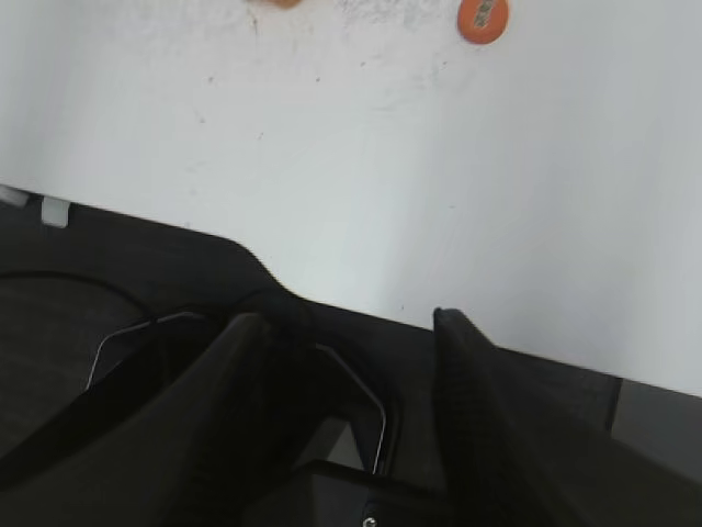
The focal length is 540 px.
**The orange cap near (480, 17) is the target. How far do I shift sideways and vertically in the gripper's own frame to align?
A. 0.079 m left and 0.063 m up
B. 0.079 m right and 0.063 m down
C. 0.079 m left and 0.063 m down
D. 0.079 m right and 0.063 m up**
D

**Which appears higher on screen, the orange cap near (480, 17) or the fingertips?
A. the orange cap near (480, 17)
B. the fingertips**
A

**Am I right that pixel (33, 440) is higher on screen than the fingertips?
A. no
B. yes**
A

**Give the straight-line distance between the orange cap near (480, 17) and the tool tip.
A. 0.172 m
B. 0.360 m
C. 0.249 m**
C

